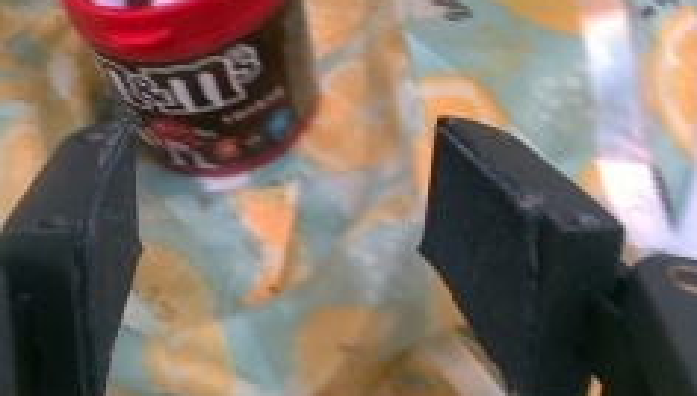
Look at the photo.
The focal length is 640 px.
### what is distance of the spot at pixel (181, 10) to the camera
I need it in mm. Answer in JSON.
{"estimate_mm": 138}

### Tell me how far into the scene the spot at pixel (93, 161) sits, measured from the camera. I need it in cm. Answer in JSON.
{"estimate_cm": 8.4}

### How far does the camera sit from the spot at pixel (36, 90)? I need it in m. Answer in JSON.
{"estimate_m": 0.184}

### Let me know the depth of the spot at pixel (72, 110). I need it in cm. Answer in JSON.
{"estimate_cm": 18.2}

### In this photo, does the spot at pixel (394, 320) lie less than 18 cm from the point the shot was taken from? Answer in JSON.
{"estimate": true}

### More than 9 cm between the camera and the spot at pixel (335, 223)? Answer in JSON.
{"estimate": true}

